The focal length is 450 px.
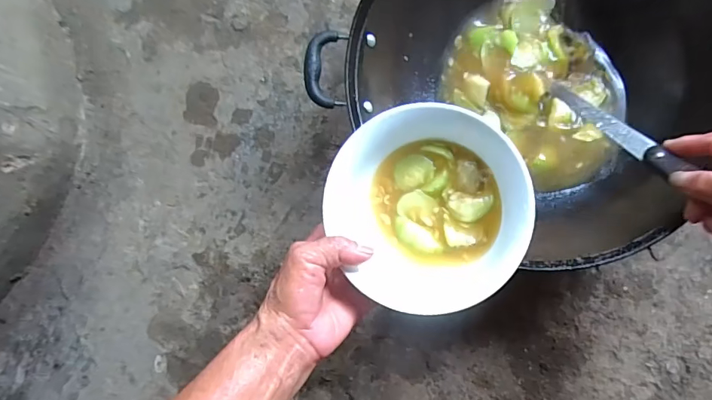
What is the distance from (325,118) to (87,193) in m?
0.381

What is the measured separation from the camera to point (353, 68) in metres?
0.477

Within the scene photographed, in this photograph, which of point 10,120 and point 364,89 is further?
point 10,120

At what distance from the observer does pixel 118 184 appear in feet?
2.333

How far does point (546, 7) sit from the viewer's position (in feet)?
1.700

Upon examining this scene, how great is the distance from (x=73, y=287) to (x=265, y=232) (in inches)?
12.35

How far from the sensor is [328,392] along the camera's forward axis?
58.8cm

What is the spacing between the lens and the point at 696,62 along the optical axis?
1.429 ft

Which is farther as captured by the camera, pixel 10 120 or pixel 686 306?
pixel 10 120

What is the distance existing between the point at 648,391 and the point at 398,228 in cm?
36.7

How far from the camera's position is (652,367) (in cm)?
48.5

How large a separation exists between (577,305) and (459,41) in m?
0.353

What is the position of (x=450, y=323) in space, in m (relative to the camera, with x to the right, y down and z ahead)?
(0.120, 0.156, 0.553)

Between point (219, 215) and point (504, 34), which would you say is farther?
point (219, 215)

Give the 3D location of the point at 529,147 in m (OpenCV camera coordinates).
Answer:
(0.208, -0.063, 0.517)

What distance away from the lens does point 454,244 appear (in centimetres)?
40.7

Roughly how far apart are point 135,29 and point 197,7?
108 mm

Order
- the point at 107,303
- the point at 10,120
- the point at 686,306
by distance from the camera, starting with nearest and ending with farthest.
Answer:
the point at 686,306, the point at 10,120, the point at 107,303

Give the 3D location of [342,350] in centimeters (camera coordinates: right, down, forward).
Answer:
(-1.5, 19.4, 58.0)

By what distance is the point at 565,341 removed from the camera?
1.686 ft

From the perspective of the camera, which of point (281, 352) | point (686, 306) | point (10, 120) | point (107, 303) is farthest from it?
point (107, 303)

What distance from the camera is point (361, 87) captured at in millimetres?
486

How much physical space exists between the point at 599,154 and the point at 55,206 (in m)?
0.745
